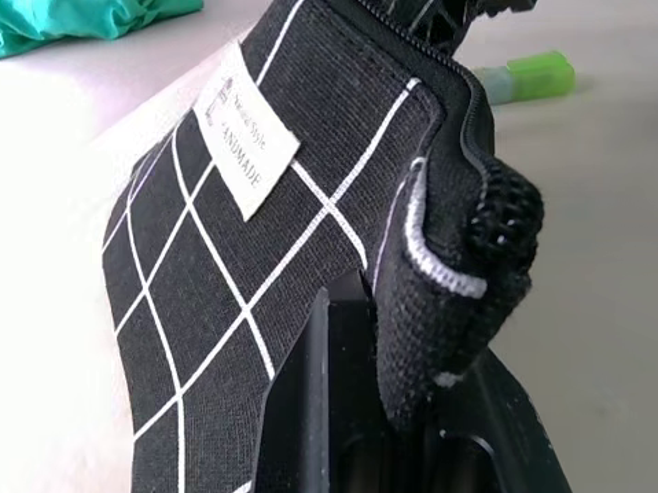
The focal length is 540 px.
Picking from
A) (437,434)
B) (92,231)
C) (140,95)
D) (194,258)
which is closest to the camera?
(437,434)

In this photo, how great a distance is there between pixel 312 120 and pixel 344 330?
0.248ft

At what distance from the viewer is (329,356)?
2.54 inches

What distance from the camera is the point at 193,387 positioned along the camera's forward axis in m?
0.14

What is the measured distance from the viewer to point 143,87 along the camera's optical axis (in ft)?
1.19

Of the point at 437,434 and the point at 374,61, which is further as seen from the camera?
the point at 374,61

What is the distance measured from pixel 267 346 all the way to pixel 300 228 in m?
0.03

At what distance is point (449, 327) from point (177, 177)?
0.14 m

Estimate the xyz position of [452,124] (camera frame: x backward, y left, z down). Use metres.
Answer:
(-0.093, -0.021, -0.021)

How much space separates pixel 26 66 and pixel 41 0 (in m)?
0.06

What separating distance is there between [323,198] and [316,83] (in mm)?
30

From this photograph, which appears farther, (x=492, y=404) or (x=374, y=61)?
(x=374, y=61)

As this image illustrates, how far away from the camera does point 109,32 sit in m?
0.47

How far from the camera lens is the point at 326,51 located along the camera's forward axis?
0.431ft

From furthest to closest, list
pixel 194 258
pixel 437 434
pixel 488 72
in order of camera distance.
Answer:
pixel 488 72 > pixel 194 258 > pixel 437 434

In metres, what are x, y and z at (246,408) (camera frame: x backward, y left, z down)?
(-0.122, 0.019, 0.037)

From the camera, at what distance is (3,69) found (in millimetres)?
449

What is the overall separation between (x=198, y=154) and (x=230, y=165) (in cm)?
2.3

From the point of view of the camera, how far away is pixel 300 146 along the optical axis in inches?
5.27

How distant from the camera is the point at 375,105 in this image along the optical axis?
11.5 centimetres

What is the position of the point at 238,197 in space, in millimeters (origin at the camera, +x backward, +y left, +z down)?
(-151, 25, -14)

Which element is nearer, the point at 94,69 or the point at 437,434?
the point at 437,434

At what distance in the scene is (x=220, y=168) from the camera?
6.43 inches
